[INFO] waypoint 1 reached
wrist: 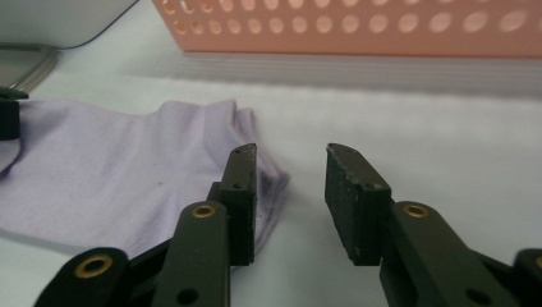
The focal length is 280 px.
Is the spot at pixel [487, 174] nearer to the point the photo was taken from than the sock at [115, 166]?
Yes
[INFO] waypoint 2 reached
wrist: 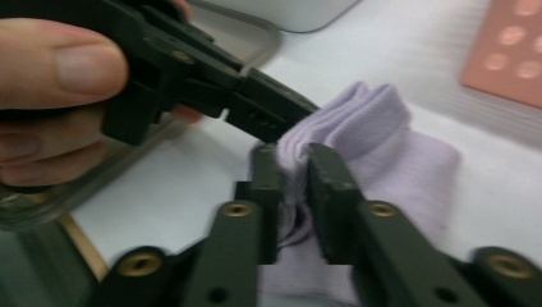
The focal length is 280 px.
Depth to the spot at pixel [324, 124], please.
10.2 cm
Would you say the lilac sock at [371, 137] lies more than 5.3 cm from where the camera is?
Yes
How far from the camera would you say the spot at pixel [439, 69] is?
18.9 cm
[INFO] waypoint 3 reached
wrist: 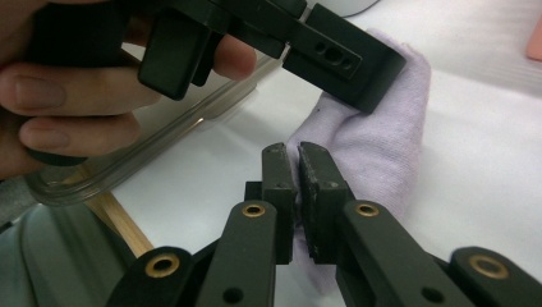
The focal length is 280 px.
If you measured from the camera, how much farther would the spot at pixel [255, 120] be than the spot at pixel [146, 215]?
3.1 cm
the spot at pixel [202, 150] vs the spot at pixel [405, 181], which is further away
The spot at pixel [202, 150]
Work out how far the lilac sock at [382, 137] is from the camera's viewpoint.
10.2 cm
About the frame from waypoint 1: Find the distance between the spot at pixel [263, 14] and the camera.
16.9 cm
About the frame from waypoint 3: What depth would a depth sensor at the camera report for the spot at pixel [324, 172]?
8.0 cm
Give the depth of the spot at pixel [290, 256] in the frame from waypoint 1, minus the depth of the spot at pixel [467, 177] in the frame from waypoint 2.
-2.7 cm
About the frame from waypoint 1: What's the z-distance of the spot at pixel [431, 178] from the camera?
11.6 cm
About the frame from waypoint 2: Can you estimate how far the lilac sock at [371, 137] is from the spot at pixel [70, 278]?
15.3 cm
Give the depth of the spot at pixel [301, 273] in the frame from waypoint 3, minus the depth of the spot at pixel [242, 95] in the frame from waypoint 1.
-7.8 cm
